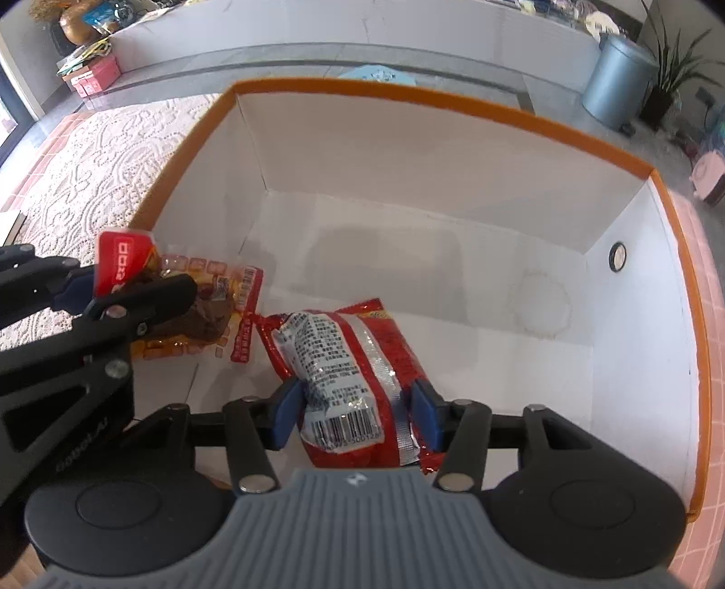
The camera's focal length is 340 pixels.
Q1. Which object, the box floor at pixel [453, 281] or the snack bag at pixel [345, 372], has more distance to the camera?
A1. The box floor sits farther back.

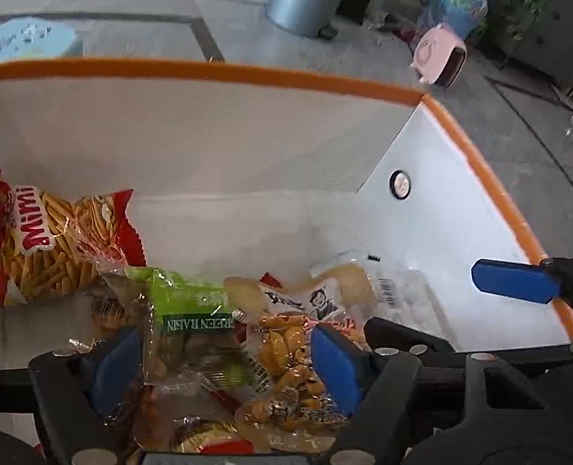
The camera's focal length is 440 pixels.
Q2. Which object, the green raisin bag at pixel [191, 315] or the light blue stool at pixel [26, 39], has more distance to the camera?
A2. The light blue stool sits farther back.

